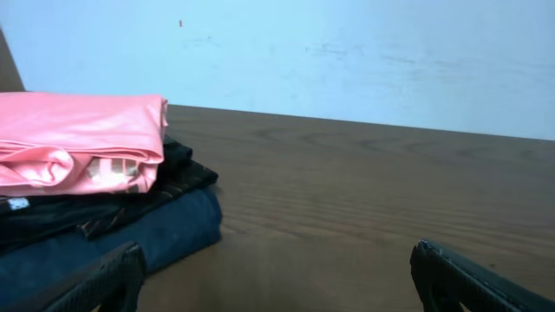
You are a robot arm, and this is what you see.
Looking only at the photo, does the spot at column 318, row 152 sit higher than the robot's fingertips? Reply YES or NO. YES
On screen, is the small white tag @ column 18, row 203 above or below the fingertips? above
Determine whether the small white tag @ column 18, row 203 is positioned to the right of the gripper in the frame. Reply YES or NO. NO
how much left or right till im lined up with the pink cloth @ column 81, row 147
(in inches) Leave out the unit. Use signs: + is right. -6.1
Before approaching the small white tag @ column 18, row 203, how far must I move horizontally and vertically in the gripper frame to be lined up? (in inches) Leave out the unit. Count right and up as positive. [-7.4, -1.9]
